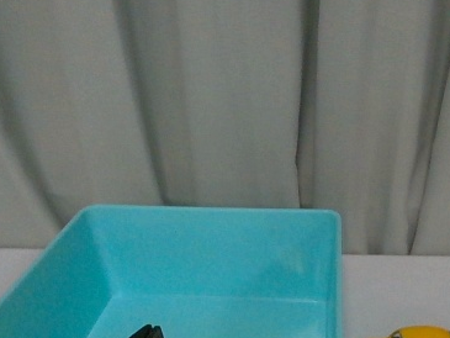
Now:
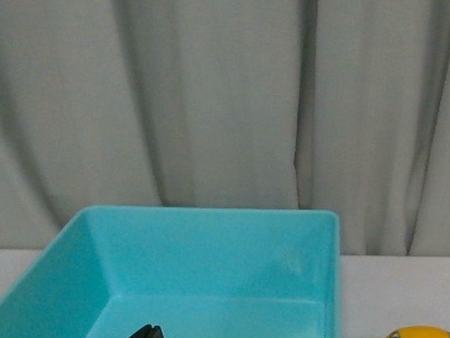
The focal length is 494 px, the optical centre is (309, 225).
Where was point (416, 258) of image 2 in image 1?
[417, 257]
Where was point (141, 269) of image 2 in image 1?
[142, 268]
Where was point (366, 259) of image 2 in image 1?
[368, 258]
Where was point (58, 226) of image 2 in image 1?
[59, 225]
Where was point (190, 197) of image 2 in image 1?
[191, 197]
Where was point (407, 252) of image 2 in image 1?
[409, 251]
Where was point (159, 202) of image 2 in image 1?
[160, 201]
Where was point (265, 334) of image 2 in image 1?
[266, 334]
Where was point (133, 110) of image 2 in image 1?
[134, 109]
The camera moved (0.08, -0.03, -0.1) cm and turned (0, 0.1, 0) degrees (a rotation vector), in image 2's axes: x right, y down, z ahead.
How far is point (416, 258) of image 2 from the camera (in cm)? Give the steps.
Same point in image 1: (417, 257)
Lens distortion: small
Without the rotation = (417, 257) rotated by (0, -0.1, 0) degrees = (416, 257)
Disparity in y = 257 − 258 = -1 px, too small to triangulate
Estimated depth ≈ 57.0 cm
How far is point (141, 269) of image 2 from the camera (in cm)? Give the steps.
Same point in image 1: (142, 268)
Lens distortion: small
Without the rotation = (142, 268) rotated by (0, -0.1, 0) degrees = (141, 268)
Disparity in y = 268 − 269 = -1 px, too small to triangulate
Estimated depth ≈ 48.9 cm
